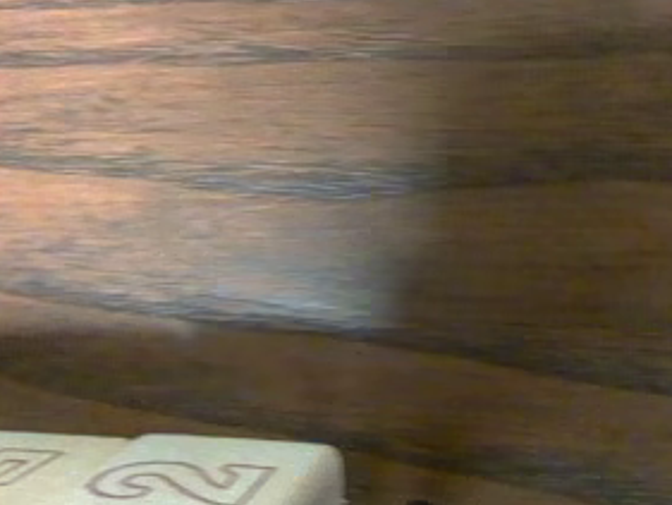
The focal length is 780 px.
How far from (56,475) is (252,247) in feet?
0.12

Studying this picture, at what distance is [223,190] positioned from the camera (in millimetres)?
104

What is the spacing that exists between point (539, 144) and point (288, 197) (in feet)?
0.11

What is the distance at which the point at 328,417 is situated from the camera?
102 mm

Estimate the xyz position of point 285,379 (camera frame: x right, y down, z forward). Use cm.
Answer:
(-0.7, 1.7, 10.4)

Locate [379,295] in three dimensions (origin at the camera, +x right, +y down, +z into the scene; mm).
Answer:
(6, 6, 99)

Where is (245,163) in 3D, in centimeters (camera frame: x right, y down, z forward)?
(-1.2, -1.1, 10.3)

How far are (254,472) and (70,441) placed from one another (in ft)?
0.10

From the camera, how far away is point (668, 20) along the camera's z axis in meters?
0.09

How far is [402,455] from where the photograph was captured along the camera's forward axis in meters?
0.10

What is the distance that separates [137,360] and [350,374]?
0.101ft

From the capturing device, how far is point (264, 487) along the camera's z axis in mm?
89

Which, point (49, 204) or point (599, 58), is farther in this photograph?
point (49, 204)

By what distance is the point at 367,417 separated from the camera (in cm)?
10.1

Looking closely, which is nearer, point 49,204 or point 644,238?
point 644,238

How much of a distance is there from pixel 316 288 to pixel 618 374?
39 mm

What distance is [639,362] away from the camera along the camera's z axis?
9.1cm

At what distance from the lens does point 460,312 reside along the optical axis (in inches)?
3.81

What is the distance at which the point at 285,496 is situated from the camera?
0.282 ft

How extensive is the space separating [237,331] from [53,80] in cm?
4.3
